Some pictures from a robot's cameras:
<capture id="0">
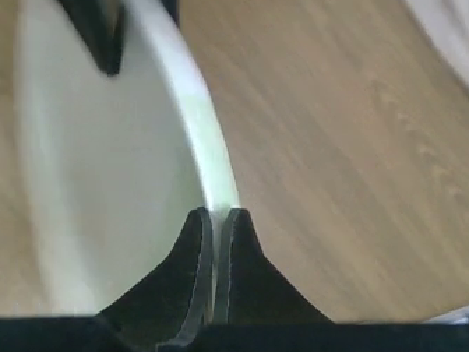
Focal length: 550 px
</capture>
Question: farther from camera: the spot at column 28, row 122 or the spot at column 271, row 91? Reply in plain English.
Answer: Between the spot at column 28, row 122 and the spot at column 271, row 91, the one lying at greater depth is the spot at column 271, row 91.

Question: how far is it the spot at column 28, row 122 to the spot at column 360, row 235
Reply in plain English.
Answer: The vector from the spot at column 28, row 122 to the spot at column 360, row 235 has a length of 24.7 cm.

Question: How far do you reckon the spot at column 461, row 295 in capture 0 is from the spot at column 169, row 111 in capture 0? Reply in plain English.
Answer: Measured point to point, the spot at column 461, row 295 in capture 0 and the spot at column 169, row 111 in capture 0 are 36.1 cm apart.

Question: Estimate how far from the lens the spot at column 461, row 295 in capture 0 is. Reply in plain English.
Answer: From where the picture was taken, the spot at column 461, row 295 in capture 0 is about 44.6 cm away.

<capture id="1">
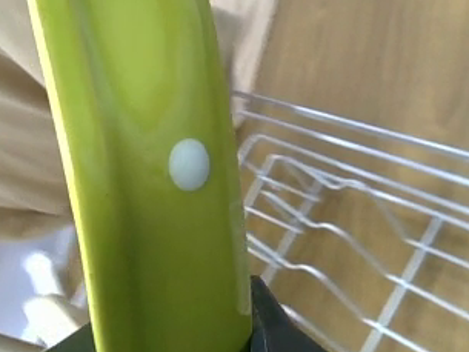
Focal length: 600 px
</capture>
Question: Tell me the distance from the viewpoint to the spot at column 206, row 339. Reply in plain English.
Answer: The photo places the spot at column 206, row 339 at a depth of 9.1 cm.

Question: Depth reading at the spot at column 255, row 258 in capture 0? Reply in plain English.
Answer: The spot at column 255, row 258 in capture 0 sits 10.6 cm from the camera.

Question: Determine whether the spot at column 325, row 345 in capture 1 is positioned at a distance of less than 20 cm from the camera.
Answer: no

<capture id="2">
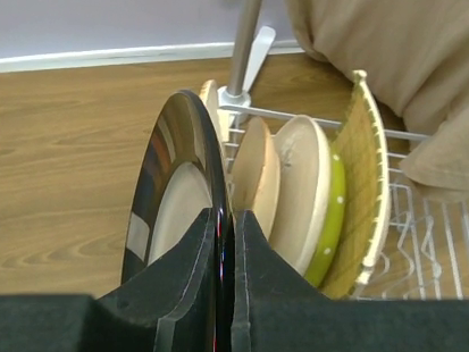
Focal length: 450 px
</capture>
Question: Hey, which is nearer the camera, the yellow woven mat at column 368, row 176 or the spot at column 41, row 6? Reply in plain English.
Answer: Out of the yellow woven mat at column 368, row 176 and the spot at column 41, row 6, closest to the camera is the yellow woven mat at column 368, row 176.

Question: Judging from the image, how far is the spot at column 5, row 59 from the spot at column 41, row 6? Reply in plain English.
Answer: The distance separating the spot at column 5, row 59 and the spot at column 41, row 6 is roughly 11.6 cm.

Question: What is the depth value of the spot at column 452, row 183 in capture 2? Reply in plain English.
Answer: The photo places the spot at column 452, row 183 in capture 2 at a depth of 44.4 cm.

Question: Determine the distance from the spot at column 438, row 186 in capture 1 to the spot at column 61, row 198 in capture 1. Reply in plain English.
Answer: From the spot at column 438, row 186 in capture 1 to the spot at column 61, row 198 in capture 1 it is 37.4 cm.

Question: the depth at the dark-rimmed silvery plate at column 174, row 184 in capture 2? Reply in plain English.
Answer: Measured from the camera, the dark-rimmed silvery plate at column 174, row 184 in capture 2 is 20.3 cm away.

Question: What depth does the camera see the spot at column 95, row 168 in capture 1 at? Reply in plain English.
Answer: Along the camera's viewing axis, the spot at column 95, row 168 in capture 1 is 7.7 cm out.

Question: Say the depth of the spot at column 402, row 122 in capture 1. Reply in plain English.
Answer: The depth of the spot at column 402, row 122 in capture 1 is 48.0 cm.

